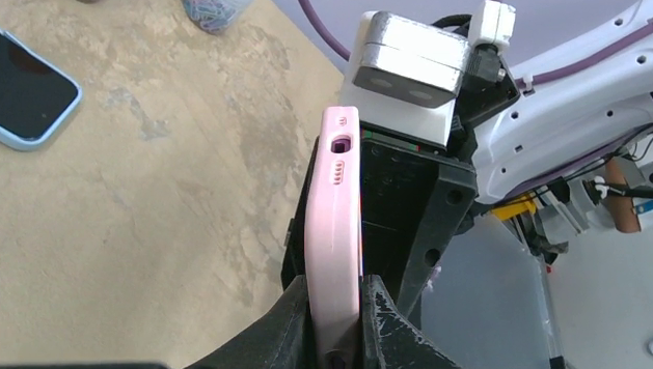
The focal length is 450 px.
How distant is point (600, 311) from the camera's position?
2.544m

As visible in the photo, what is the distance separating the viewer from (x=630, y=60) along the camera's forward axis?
1.010ft

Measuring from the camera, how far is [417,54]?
175mm

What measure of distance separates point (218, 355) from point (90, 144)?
32.6cm

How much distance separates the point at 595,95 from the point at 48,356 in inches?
16.07

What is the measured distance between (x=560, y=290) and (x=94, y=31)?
3.058 meters

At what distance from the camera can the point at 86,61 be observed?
0.394 m

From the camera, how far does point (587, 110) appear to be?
1.106 feet

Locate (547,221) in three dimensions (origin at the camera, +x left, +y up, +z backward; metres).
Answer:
(-0.763, -0.126, -1.471)

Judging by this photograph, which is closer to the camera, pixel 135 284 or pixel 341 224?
pixel 341 224

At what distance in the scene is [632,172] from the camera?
0.832 m

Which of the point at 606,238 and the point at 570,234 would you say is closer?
the point at 570,234

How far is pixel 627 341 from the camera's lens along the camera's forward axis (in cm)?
236.2

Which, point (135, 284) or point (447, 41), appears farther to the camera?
point (135, 284)

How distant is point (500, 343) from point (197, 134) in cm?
55.2

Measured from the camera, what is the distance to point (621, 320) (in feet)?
8.010

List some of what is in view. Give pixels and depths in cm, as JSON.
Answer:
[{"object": "pink case", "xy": [334, 214], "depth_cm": 10.0}]

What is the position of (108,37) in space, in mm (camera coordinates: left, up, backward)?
(194, 131, -423)
